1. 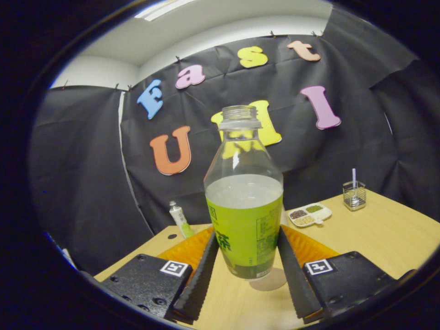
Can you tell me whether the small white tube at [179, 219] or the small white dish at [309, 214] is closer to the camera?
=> the small white dish
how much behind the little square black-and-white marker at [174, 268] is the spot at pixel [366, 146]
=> 17in
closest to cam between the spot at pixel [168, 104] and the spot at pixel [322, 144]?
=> the spot at pixel [322, 144]
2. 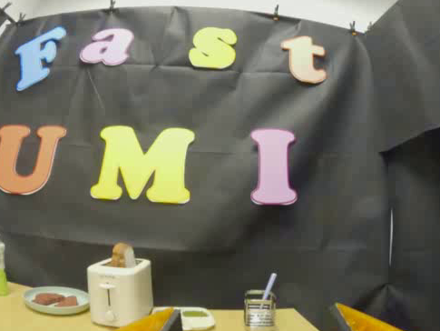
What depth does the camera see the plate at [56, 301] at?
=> 25in
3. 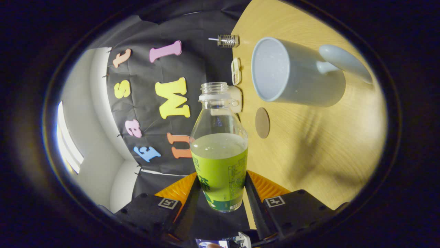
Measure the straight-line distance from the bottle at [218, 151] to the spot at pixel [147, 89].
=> 37in
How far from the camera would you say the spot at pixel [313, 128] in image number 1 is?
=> 24in
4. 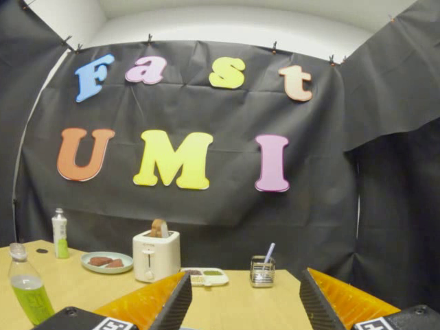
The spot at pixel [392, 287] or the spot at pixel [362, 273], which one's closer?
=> the spot at pixel [392, 287]
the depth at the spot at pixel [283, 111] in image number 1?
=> 27in
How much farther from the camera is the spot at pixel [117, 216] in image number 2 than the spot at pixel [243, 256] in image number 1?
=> 32in
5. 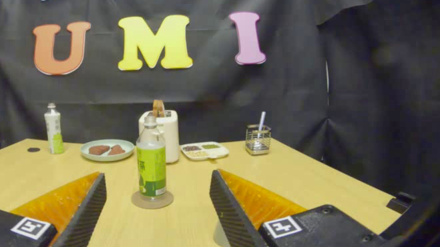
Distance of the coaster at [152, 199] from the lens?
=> 17in
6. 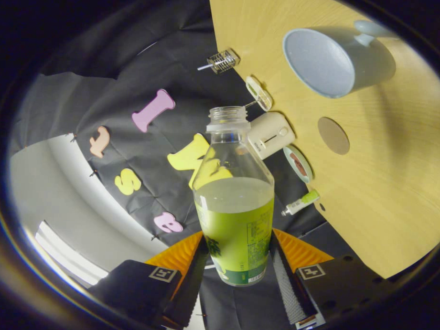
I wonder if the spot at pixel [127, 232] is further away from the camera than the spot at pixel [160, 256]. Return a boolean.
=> true
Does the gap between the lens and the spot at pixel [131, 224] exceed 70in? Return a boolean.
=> false
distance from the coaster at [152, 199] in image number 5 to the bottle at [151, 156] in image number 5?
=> 5in
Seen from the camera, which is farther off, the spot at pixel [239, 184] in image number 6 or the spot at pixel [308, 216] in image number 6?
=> the spot at pixel [308, 216] in image number 6
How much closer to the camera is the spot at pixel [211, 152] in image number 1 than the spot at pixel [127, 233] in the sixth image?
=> 15in
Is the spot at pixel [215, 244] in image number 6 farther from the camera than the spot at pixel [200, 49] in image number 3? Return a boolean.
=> false
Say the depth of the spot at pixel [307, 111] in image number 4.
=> 42in
